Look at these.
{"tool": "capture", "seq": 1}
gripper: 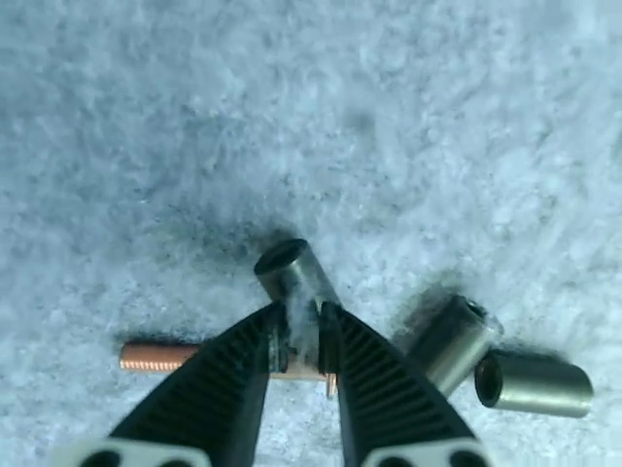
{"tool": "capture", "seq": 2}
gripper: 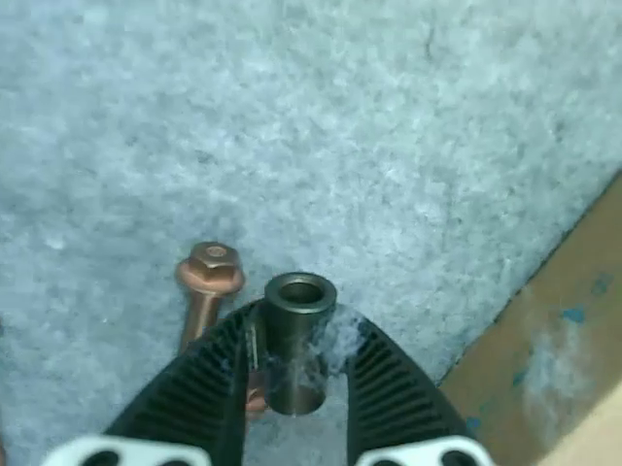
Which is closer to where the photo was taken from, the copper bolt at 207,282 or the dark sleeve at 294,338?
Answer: dark sleeve
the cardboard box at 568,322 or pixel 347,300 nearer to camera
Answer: cardboard box at 568,322
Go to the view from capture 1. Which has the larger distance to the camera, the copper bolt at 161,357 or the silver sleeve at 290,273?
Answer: copper bolt
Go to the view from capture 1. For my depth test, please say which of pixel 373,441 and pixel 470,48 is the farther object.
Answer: pixel 470,48
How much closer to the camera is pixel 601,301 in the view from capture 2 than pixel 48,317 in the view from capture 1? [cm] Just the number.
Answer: 2.3
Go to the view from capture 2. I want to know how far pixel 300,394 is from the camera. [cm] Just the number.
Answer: 11.0
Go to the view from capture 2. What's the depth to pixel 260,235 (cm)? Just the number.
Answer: 13.8
